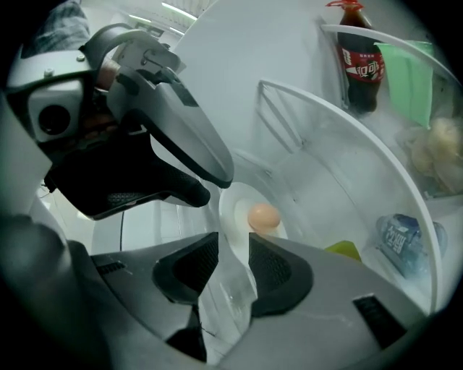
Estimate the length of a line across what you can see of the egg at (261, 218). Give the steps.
Real size ≈ 4.4 cm
Edge pixels: (248, 218), (280, 218)
Size in the image = 280 - 248 = 32 px
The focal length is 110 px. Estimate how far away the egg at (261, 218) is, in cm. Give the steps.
Distance from the camera = focal length · real size / size in the image = 110 · 4.4 / 32 = 15.1 cm
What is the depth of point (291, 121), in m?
0.239
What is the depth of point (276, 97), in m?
0.182
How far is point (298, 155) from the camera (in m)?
0.342
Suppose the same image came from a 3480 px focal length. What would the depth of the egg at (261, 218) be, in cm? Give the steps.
Distance from the camera = focal length · real size / size in the image = 3480 · 4.4 / 32 = 478.5 cm
